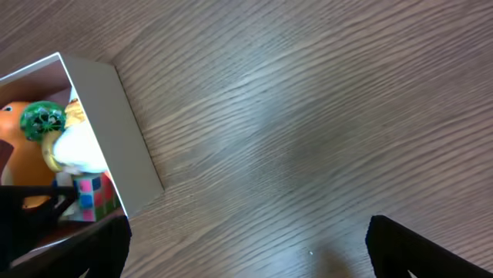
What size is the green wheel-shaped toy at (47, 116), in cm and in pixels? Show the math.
Actual span ≈ 5.6 cm
Edges: (21, 129), (63, 109)
Span in pixels = √((63 − 21)² + (129 − 109)²) = 47 px
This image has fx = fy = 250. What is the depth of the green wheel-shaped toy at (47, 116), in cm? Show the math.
Distance = focal length × actual span ÷ span in pixels = 250 × 5.6 ÷ 47 = 29.8 cm
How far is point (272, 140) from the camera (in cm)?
33.3
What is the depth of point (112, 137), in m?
0.293
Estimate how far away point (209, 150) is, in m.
0.346
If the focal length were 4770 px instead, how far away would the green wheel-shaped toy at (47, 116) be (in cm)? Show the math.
Distance = focal length × actual span ÷ span in pixels = 4770 × 5.6 ÷ 47 = 568.3 cm
